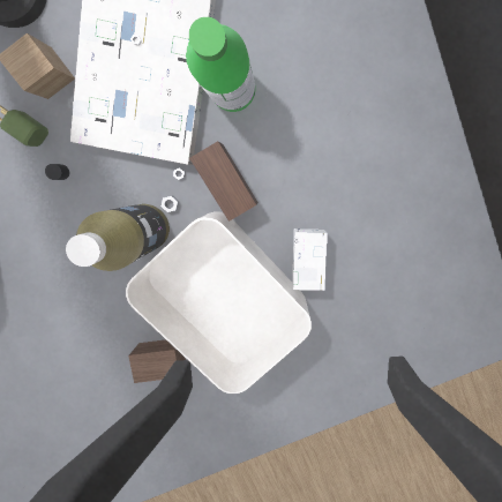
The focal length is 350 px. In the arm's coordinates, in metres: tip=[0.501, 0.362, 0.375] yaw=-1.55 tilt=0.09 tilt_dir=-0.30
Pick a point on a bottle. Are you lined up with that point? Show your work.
Bottle: at (118, 237)
Spot straight below the gripper: (282, 248)
Error right in the picture ≈ -0.164 m
Error up in the picture ≈ 0.041 m
Picture right, in the arm's axes = (cos(yaw), sin(yaw)) = (cos(-1.55), sin(-1.55)) = (0.021, -1.000)
Picture up, in the arm's axes = (-sin(yaw), cos(yaw)) = (1.000, 0.021)
Move = error right · picture right + error up · picture up = -0.164 · (0.021, -1.000) + 0.041 · (1.000, 0.021) = (0.038, 0.165) m
Goal = tip + move = (0.501, 0.362) + (0.038, 0.165) = (0.539, 0.527) m
Length of the move = √(0.038² + 0.165²) = 0.169 m
Lined up (within 0.02 m)? 0.169 ≥ 0.02, so no
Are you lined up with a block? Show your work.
Block: at (224, 180)
Spot straight below the gripper: (282, 248)
Error right in the picture ≈ -0.069 m
Error up in the picture ≈ 0.094 m
Picture right, in the arm's axes = (cos(yaw), sin(yaw)) = (cos(-1.55), sin(-1.55)) = (0.021, -1.000)
Picture up, in the arm's axes = (-sin(yaw), cos(yaw)) = (1.000, 0.021)
Move = error right · picture right + error up · picture up = -0.069 · (0.021, -1.000) + 0.094 · (1.000, 0.021) = (0.093, 0.071) m
Goal = tip + move = (0.501, 0.362) + (0.093, 0.071) = (0.594, 0.433) m
Length of the move = √(0.093² + 0.071²) = 0.117 m
Lined up (within 0.02 m)? 0.117 ≥ 0.02, so no
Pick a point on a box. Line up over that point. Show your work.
Box: at (309, 259)
Spot straight below the gripper: (282, 248)
Error right in the picture ≈ 0.036 m
Error up in the picture ≈ -0.008 m
Picture right, in the arm's axes = (cos(yaw), sin(yaw)) = (cos(-1.55), sin(-1.55)) = (0.021, -1.000)
Picture up, in the arm's axes = (-sin(yaw), cos(yaw)) = (1.000, 0.021)
Move = error right · picture right + error up · picture up = 0.036 · (0.021, -1.000) + (-0.008) · (1.000, 0.021) = (-0.007, -0.036) m
Goal = tip + move = (0.501, 0.362) + (-0.007, -0.036) = (0.494, 0.326) m
Length of the move = √((-0.007)² + (-0.036)²) = 0.037 m
Lined up to begin with (within 0.02 m)? 0.037 ≥ 0.02, so no
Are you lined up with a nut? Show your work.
Nut: at (165, 203)
Spot straight below the gripper: (282, 248)
Error right in the picture ≈ -0.154 m
Error up in the picture ≈ 0.065 m
Picture right, in the arm's axes = (cos(yaw), sin(yaw)) = (cos(-1.55), sin(-1.55)) = (0.021, -1.000)
Picture up, in the arm's axes = (-sin(yaw), cos(yaw)) = (1.000, 0.021)
Move = error right · picture right + error up · picture up = -0.154 · (0.021, -1.000) + 0.065 · (1.000, 0.021) = (0.062, 0.155) m
Goal = tip + move = (0.501, 0.362) + (0.062, 0.155) = (0.563, 0.517) m
Length of the move = √(0.062² + 0.155²) = 0.167 m
Lined up (within 0.02 m)? 0.167 ≥ 0.02, so no
